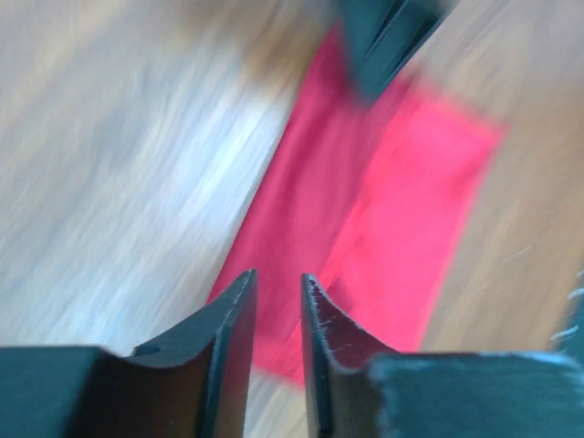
What is the true 3D distance from the spot at (48, 113) to the spot at (545, 211)? Give it in centimetres. Answer in JSON.
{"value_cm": 37.6}
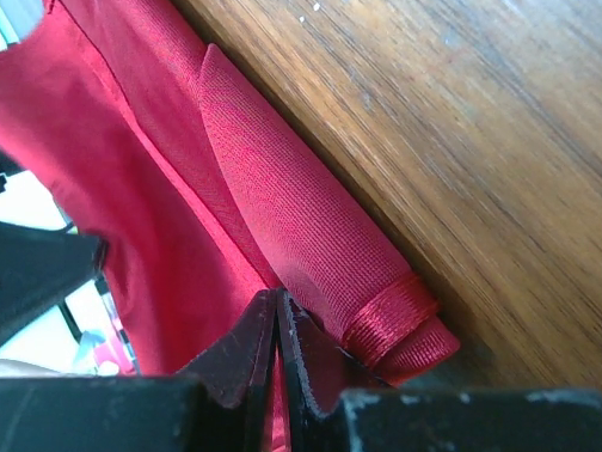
What is the true 3D distance from the spot at (111, 157) to the spot at (486, 86)? Give it in centimetres. Answer in JSON.
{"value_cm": 16.2}
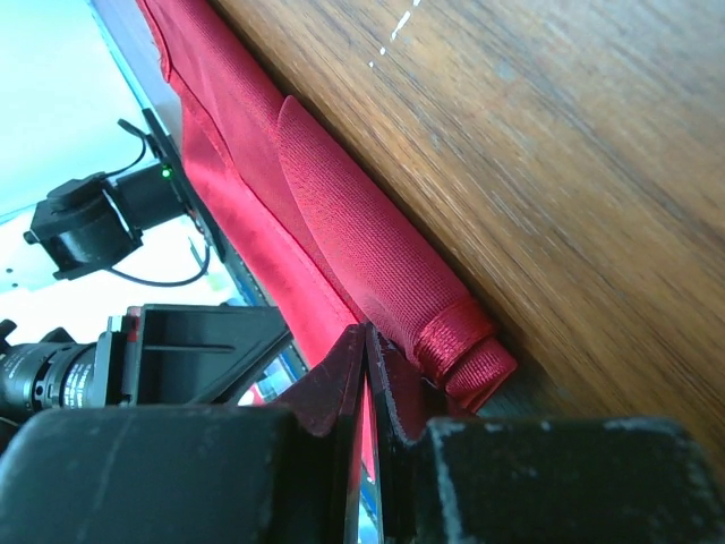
What is the true 3D distance from the spot at (276, 77) to the spot at (499, 34)? Give it in centimetres. Answer in JSON.
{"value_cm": 9.0}
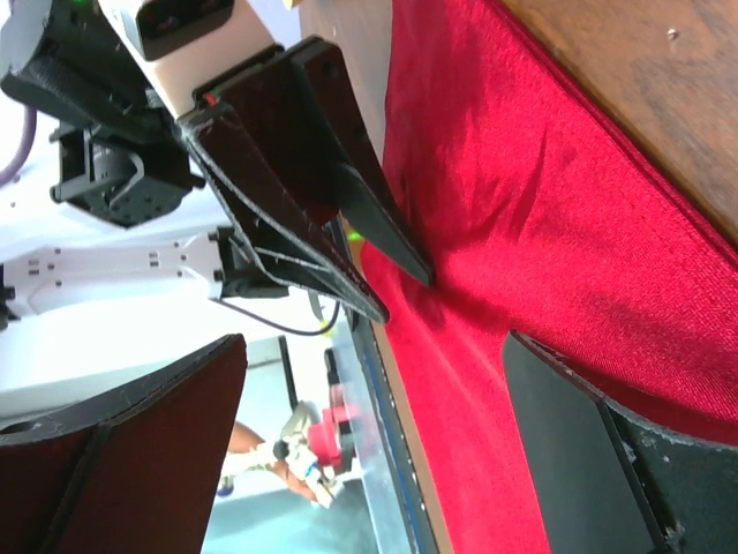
What is the true 3D distance from the spot at (407, 338) to the spot at (715, 308)? Give it in centimetres. Answer in JSON.
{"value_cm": 21.5}
